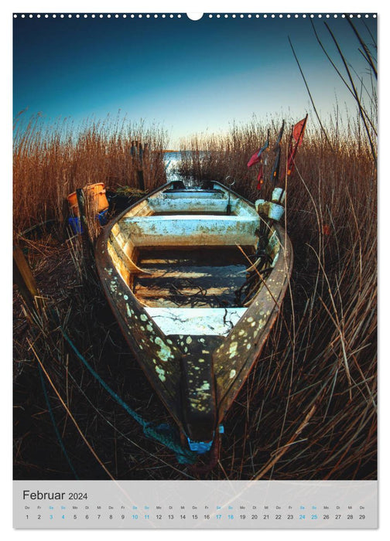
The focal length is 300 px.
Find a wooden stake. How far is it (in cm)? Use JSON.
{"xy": [25, 281], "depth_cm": 189.3}
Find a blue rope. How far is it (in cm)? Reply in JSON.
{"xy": [148, 427], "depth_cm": 134.8}
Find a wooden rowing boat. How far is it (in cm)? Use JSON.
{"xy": [196, 296], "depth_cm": 241.7}
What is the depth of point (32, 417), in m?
1.742
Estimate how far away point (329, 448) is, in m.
1.403
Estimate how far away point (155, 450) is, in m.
1.637
